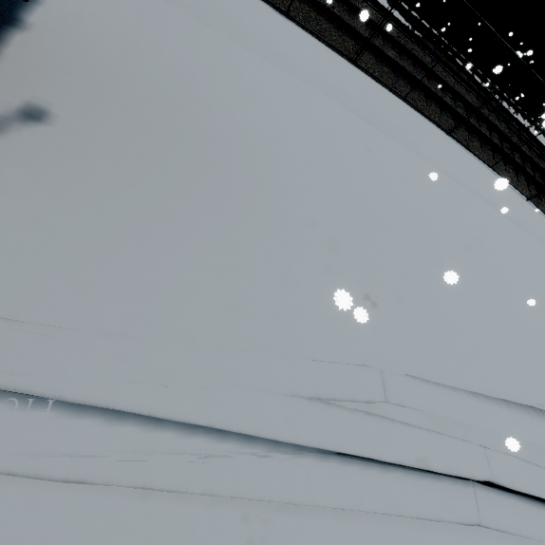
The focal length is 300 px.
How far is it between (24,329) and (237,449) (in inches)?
66.4

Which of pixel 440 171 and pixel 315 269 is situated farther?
pixel 440 171

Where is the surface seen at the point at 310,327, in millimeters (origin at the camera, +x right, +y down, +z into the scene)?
(375, 543, 3002)

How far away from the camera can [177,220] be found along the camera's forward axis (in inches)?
109

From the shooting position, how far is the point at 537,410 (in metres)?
4.39

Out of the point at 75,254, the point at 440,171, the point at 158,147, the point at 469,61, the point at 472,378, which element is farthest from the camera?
the point at 469,61

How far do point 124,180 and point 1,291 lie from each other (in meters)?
1.31

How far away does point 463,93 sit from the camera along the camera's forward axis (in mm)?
13329

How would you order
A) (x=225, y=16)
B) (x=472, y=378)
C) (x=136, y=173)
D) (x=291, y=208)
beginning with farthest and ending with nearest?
1. (x=225, y=16)
2. (x=472, y=378)
3. (x=291, y=208)
4. (x=136, y=173)

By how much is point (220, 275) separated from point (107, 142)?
1.62 m

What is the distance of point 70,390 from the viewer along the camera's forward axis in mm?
1766

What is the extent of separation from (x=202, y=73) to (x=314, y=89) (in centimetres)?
240

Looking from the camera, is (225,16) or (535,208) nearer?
(225,16)

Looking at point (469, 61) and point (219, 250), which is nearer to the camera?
point (219, 250)

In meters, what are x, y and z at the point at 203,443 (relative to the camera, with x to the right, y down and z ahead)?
(-0.51, 1.26, 2.18)

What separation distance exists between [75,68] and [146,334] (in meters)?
2.79

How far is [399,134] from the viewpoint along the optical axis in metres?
7.35

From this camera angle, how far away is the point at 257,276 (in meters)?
2.94

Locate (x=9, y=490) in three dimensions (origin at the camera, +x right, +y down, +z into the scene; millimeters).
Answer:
(-1498, 1244, 1644)

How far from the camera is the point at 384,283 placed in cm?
395

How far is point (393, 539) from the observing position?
8.80ft

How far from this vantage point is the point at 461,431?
341cm

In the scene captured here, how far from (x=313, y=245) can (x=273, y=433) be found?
2071 millimetres
